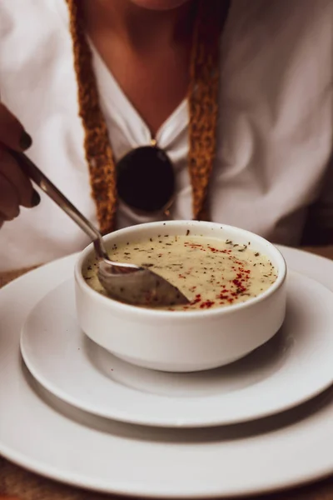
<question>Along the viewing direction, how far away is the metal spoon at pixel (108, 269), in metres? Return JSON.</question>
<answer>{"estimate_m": 0.550}</answer>
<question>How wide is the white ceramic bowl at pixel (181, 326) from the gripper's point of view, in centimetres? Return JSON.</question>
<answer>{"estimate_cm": 11.2}</answer>
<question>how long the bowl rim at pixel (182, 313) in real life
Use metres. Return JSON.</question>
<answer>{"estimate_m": 0.115}</answer>
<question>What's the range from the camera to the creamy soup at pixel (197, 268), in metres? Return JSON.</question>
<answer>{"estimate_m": 0.571}</answer>
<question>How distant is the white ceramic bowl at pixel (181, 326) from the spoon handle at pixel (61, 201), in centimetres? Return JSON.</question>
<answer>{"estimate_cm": 13.3}</answer>
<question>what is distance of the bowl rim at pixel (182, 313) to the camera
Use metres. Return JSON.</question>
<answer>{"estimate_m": 0.486}</answer>
